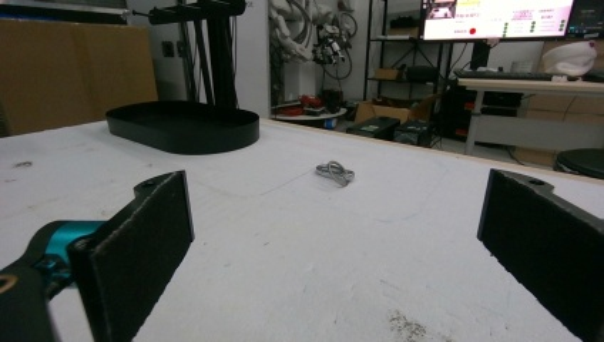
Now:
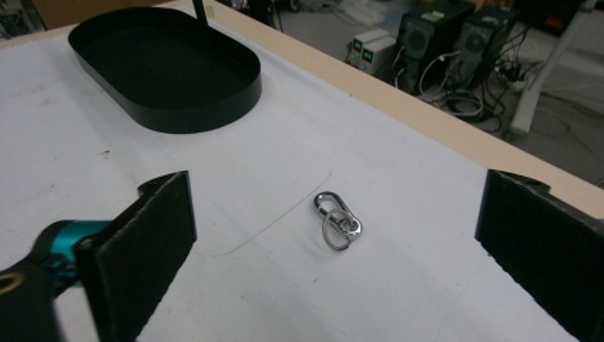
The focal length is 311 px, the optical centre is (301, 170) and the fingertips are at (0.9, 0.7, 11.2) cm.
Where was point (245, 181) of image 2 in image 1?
[263, 168]
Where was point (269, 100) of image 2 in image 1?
[267, 138]
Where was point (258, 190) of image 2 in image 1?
[274, 170]
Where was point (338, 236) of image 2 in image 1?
[337, 182]
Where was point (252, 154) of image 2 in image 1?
[263, 158]
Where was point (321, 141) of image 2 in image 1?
[312, 150]
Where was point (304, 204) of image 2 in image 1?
[309, 173]
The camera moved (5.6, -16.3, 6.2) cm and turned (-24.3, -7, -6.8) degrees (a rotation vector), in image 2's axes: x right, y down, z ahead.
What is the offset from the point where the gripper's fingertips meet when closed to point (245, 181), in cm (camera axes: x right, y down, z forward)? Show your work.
In image 1: (263, 168)
Lens distortion: small
Corrected for the turn = (263, 168) rotated by (24.3, 7, 6.8) degrees = (309, 25)
Disparity in y = 25 - 181 = -156 px
Pixels from centre = 25 - 170 = -145 px
Depth = (focal length × move down - pixels from centre × move ahead) / disparity = (311 × (-16.3) - (-145) × 6.2) / (-156) = (-5069.3 - (-899)) / (-156) = -4170.3 / (-156) = 26.7 cm
Right of the camera = (x - centre x) × depth / focal length = (245 - 301) × 26.7 / 311 = -4.8 cm
Down from the camera = (y - centre y) × depth / focal length = (181 - 170) × 26.7 / 311 = 0.9 cm
Offset = (right, down, depth) - fingertips = (-4.8, 0.9, 26.7) - (0.9, 0.7, 11.2) = (-5.7, 0.2, 15.5) cm
Between the fingers? no
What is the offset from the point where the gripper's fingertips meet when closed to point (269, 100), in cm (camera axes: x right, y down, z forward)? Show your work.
In image 1: (267, 138)
Lens distortion: small
Corrected for the turn = (267, 138) rotated by (24.3, 7, 6.8) degrees = (317, -12)
Disparity in y = -12 - 100 = -112 px
Pixels from centre = -12 - 170 = -182 px
Depth = (focal length × move down - pixels from centre × move ahead) / disparity = (311 × (-16.3) - (-182) × 6.2) / (-112) = (-5069.3 - (-1128.4)) / (-112) = -3940.9 / (-112) = 35.2 cm
Right of the camera = (x - centre x) × depth / focal length = (269 - 301) × 35.2 / 311 = -3.6 cm
Down from the camera = (y - centre y) × depth / focal length = (100 - 170) × 35.2 / 311 = -7.9 cm
Offset = (right, down, depth) - fingertips = (-3.6, -7.9, 35.2) - (0.9, 0.7, 11.2) = (-4.5, -8.6, 24.0) cm
Between the fingers? no
